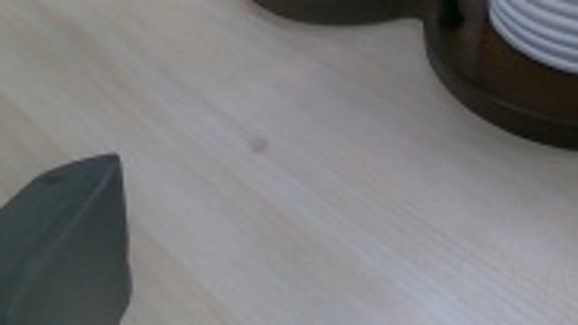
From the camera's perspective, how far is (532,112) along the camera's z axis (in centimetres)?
18.2

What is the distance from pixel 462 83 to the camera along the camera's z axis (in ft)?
0.651

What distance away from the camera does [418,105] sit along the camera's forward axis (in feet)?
0.682

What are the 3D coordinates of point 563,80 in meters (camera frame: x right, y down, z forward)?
(0.076, -0.023, 0.186)

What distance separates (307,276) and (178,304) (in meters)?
0.034

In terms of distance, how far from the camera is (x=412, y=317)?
0.162 meters

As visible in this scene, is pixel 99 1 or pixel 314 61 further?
pixel 99 1

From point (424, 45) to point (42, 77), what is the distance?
0.141 m

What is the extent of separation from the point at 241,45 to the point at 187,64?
20 mm

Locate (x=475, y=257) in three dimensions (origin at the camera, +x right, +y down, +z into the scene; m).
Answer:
(0.047, 0.024, 0.169)

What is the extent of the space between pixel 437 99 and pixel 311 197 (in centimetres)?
5.1

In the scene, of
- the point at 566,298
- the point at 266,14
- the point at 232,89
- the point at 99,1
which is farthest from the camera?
the point at 99,1

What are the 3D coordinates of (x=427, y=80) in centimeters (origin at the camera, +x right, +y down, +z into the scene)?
(4.4, -2.6, 21.4)

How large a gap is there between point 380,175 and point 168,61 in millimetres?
97

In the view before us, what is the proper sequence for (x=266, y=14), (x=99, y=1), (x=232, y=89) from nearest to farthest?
(x=232, y=89) < (x=266, y=14) < (x=99, y=1)

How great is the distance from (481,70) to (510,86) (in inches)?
0.41

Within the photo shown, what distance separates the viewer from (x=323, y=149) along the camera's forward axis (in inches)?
8.05

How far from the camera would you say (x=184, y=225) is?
0.196 meters

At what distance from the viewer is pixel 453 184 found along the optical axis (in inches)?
7.30

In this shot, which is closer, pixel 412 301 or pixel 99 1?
pixel 412 301

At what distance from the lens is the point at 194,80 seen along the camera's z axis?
0.782 feet

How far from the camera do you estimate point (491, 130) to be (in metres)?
0.195

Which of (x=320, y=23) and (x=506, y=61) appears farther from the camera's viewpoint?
(x=320, y=23)
